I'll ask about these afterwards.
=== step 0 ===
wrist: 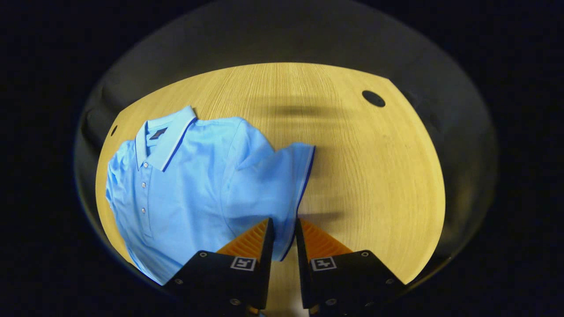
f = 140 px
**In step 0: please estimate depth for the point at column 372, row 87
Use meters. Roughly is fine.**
0.21

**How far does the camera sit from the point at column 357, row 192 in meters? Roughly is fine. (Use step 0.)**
0.14

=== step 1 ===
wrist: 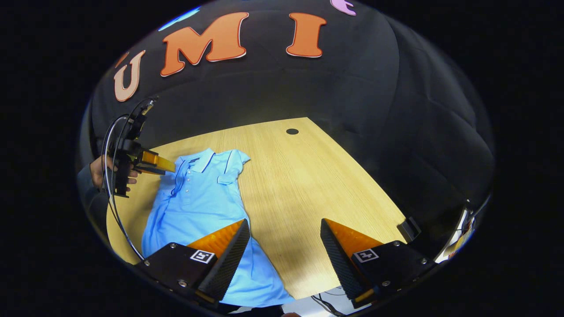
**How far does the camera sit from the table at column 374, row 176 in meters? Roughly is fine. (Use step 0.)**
0.14

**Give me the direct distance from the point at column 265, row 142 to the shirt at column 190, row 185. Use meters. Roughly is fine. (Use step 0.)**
0.11

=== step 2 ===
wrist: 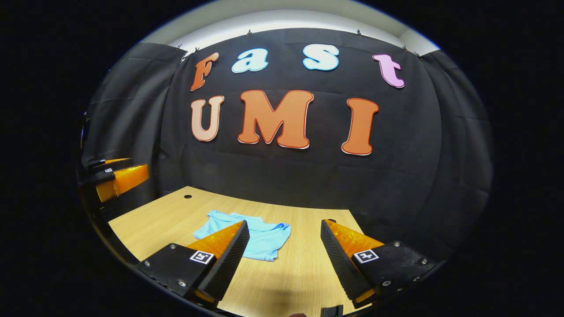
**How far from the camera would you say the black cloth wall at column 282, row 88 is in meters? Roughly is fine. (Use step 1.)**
0.50

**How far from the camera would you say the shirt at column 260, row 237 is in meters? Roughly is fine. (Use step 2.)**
0.44

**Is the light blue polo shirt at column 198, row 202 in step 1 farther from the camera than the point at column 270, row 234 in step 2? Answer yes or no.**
No

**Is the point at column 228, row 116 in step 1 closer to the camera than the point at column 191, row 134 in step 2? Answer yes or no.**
Yes

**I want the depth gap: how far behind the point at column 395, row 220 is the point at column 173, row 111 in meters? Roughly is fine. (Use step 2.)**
0.18

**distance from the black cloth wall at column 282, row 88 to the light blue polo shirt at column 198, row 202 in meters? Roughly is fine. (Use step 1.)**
0.54

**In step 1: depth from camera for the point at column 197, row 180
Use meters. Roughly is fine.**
0.36

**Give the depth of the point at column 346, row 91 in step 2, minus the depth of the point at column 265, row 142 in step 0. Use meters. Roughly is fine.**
0.36

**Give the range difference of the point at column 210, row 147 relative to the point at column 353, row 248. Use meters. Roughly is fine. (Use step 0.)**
0.04

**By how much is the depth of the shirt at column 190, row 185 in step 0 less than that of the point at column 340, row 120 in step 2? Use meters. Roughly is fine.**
0.42

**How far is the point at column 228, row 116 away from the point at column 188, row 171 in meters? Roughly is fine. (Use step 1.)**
0.32

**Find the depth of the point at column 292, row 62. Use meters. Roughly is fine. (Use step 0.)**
0.24

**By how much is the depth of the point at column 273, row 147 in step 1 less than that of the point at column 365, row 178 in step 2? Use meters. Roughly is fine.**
0.12

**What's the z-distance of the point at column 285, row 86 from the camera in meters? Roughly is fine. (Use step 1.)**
0.49

